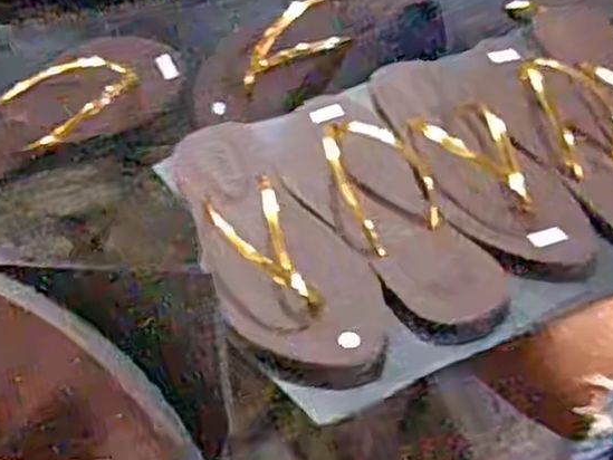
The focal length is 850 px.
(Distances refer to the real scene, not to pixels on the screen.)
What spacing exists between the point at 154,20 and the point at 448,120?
304 mm

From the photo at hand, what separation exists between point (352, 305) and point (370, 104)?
0.694ft

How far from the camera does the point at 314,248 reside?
1.918 ft

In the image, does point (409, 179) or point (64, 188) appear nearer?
point (409, 179)

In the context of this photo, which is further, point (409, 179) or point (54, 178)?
point (54, 178)

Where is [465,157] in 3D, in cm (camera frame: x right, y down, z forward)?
(11.4, -5.3, 61.0)

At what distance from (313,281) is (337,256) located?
2.7 centimetres

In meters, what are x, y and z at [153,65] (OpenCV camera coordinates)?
(-0.144, -0.155, 0.781)

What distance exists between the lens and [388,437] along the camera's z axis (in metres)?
0.51

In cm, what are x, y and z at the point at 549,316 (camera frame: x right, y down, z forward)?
(15.9, 5.6, 56.2)

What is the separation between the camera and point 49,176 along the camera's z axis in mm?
763

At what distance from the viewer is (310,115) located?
69.7cm

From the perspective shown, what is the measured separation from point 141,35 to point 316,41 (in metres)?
0.17

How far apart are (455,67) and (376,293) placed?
0.26 m

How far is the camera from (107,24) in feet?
2.62

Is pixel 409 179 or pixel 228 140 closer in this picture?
pixel 409 179

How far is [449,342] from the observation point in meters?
0.54

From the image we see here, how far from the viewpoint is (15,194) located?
75.7 cm

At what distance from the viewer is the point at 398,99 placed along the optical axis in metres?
0.70

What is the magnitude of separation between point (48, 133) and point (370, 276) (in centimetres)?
37.2

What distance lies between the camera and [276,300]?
1.815ft
